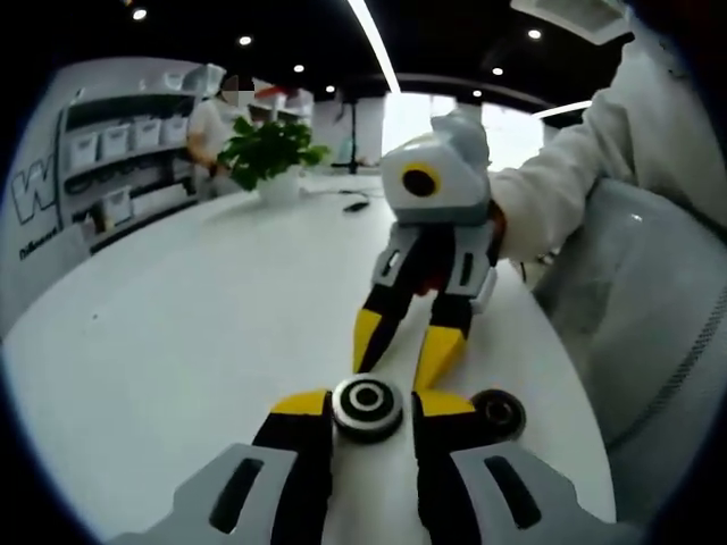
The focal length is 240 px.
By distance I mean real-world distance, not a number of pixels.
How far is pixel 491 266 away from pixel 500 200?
0.273ft

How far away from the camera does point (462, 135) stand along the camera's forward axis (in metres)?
0.134

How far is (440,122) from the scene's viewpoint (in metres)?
0.142

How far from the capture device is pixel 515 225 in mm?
196

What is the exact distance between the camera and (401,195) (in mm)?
167

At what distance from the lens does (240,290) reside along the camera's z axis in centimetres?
26.0

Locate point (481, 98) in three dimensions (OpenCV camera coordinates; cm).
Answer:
(235.8, -376.3, 360.6)

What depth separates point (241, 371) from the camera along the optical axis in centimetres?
15.6

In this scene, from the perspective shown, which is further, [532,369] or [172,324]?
[172,324]

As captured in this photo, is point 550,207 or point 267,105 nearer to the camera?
point 550,207

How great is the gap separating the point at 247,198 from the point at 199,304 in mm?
846

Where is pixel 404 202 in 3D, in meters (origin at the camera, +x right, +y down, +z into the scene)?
(0.027, -0.056, 0.171)

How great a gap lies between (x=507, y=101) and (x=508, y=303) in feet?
18.586

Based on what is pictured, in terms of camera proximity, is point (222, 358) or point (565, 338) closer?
point (222, 358)

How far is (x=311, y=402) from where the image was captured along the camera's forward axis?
92 millimetres

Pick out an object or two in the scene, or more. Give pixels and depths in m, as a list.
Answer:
- potted plant (272,153): 0.595 m
- wheel (366,407): 0.119 m

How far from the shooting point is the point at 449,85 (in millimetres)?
3629

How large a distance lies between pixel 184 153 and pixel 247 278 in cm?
268.3
